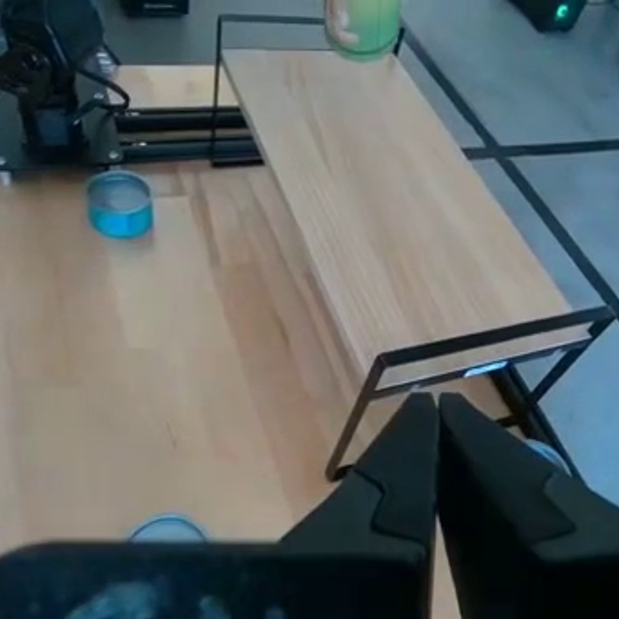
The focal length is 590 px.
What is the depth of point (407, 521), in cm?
6.0
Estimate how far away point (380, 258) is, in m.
0.46
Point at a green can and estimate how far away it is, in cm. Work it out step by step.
Position in the image: (358, 29)
Edge pixels: (325, 29), (398, 29)
Size in the image = 398 - 325 = 73 px
True size ~ 7.0 cm
Depth = focal length * true size / size in the image = 590 * 7.0 / 73 = 56.6 cm
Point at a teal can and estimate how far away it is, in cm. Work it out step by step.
Position in the image: (120, 206)
Edge pixels: (120, 171), (120, 238)
Size in the image = 238 - 171 = 67 px
True size ~ 7.1 cm
Depth = focal length * true size / size in the image = 590 * 7.1 / 67 = 62.5 cm
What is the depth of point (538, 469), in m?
0.07
